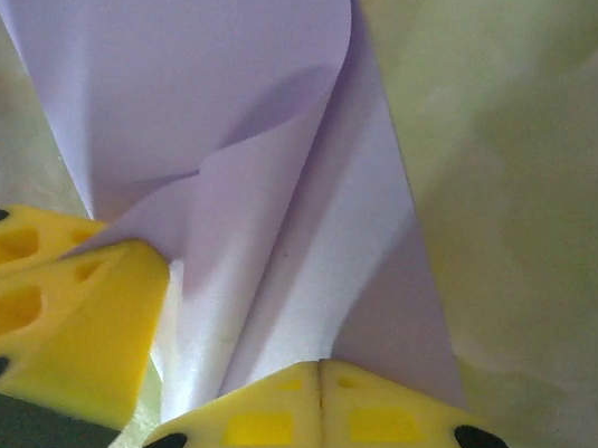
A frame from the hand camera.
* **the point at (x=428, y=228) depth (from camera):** 68 mm
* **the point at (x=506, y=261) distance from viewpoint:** 63 mm
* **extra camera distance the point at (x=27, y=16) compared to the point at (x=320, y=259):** 33 mm
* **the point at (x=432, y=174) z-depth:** 65 mm
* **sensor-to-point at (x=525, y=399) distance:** 68 mm
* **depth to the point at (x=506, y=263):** 63 mm
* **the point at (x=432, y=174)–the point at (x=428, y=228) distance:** 9 mm
